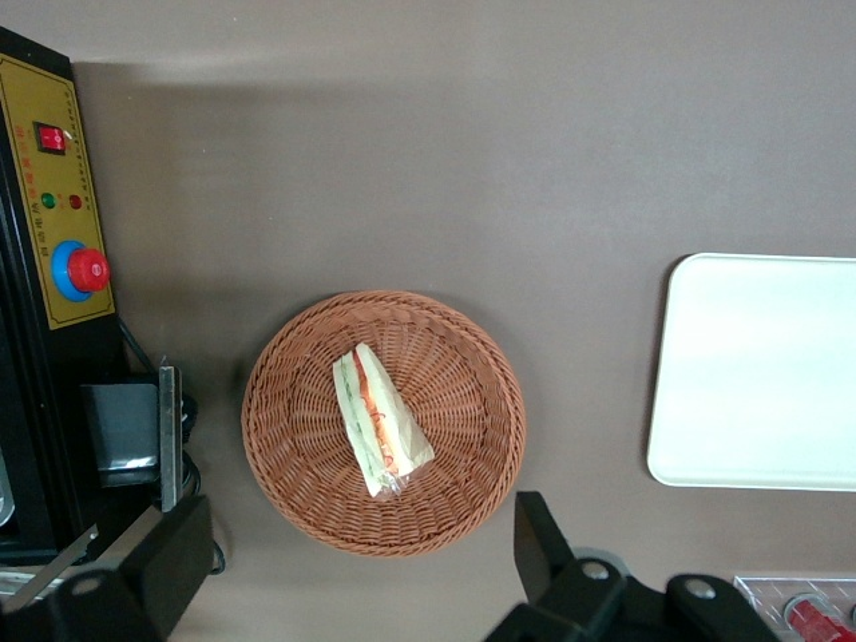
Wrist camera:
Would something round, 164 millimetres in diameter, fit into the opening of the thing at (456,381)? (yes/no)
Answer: Yes
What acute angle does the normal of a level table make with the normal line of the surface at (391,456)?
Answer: 39°
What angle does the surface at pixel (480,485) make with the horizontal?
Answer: 59°
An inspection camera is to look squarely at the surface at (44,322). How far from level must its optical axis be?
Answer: 5°
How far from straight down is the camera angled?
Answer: 11°
